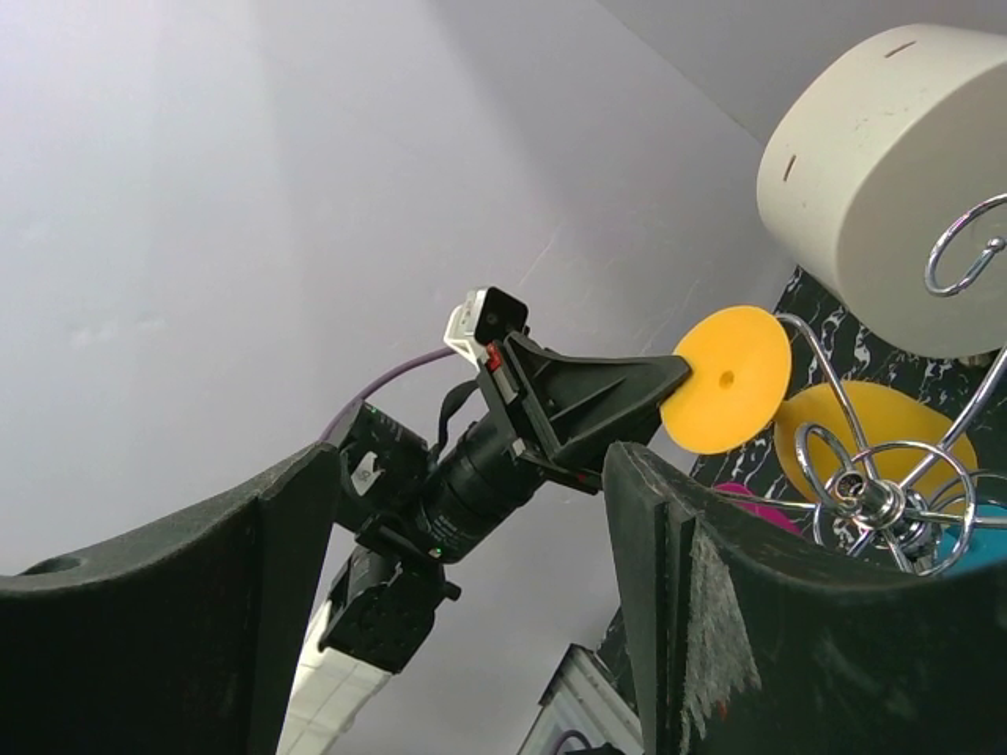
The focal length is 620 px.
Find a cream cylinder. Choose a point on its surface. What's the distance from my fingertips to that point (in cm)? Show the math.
Where the fingertips would meet: pixel (471, 453), depth ≈ 14.9 cm
Cream cylinder: pixel (892, 142), depth ≈ 42.9 cm
Forward = object depth - fingertip depth = 42.9 - 14.9 = 28.0 cm
Right of the fingertips ≈ 28.0 cm
Down from the fingertips ≈ -18.6 cm
Total distance = √(forward² + right² + down²) = √(28.0² + 28.0² + (-18.6)²) = 43.7 cm
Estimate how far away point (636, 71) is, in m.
0.790
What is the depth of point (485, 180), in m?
0.750
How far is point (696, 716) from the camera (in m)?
0.085
